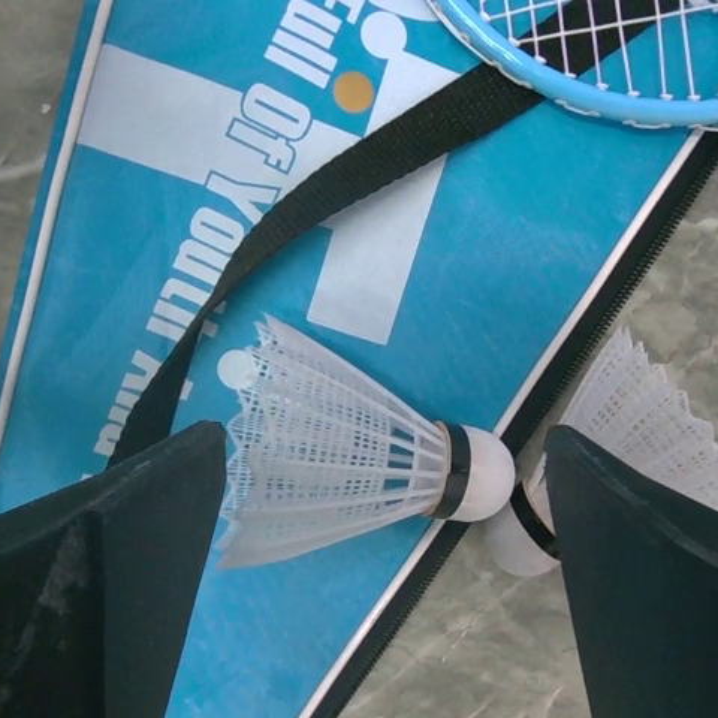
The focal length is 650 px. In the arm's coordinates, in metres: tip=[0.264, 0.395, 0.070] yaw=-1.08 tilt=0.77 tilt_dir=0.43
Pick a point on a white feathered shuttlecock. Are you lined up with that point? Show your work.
White feathered shuttlecock: pixel (344, 464)
Spot straight below the gripper: (381, 428)
Offset right in the picture ≈ -0.009 m
Offset up in the picture ≈ -0.008 m
Picture right, in the arm's axes = (cos(yaw), sin(yaw)) = (cos(-1.08), sin(-1.08)) = (0.471, -0.882)
Picture up, in the arm's axes = (-sin(yaw), cos(yaw)) = (0.882, 0.471)
Move = offset right * picture right + offset up * picture up = -0.009 * (0.471, -0.882) + (-0.008) * (0.882, 0.471) = (-0.011, 0.004) m
Target = tip + move = (0.264, 0.395) + (-0.011, 0.004) = (0.253, 0.399) m
Distance to move = sqrt((-0.011)^2 + 0.004^2) = 0.012 m
Lined up (within 0.02 m)? 0.012 < 0.02, so yes
